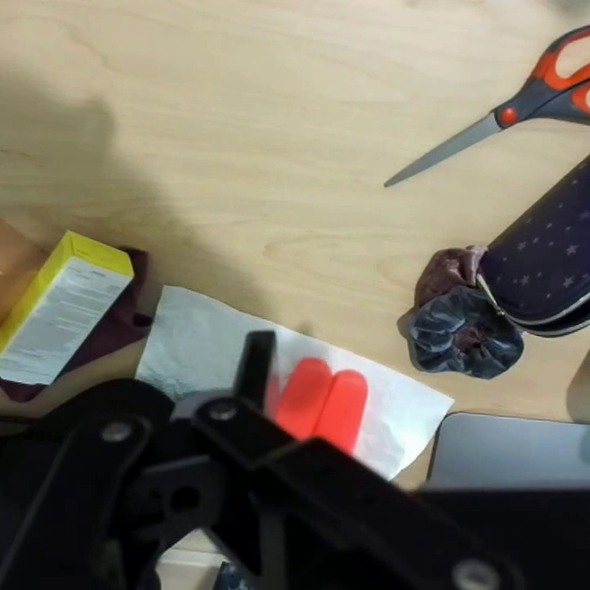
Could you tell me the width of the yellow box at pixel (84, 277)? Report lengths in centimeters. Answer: about 5.7 cm
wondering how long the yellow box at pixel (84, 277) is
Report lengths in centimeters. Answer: about 13.7 cm
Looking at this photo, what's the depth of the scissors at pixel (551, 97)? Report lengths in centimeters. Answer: about 44.6 cm
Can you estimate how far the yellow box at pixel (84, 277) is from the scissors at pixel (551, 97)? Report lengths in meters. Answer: about 0.372 m
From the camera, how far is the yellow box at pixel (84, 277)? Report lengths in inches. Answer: about 17.7 in
